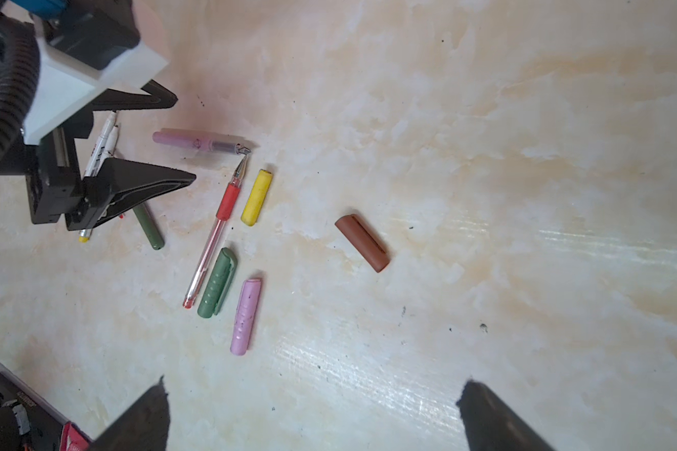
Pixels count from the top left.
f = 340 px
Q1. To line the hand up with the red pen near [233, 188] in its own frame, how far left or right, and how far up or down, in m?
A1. The sideways and vertical offset from the gripper's axis to the red pen near [233, 188] is 0.064 m left and 0.027 m down.

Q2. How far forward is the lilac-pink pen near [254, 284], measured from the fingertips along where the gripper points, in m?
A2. 0.152 m more.

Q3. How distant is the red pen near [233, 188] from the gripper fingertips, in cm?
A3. Distance is 20.9 cm.

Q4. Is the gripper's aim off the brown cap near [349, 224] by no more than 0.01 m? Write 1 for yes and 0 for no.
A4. 0

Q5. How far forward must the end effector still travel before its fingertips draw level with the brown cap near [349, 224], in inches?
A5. 5.4 in forward.

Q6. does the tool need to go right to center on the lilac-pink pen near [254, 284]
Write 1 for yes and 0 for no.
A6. 0

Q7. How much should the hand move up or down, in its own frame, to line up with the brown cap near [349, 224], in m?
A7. The gripper's vertical error to the brown cap near [349, 224], expressed in its own frame, is 0.025 m down.

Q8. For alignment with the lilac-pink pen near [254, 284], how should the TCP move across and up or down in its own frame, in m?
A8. Move the gripper 0.045 m left and 0.083 m down.

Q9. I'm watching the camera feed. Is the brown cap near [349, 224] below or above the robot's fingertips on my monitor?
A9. The brown cap near [349, 224] appears above the robot's fingertips in the camera image.

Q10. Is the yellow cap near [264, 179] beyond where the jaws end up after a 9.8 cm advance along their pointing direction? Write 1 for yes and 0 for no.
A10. 1

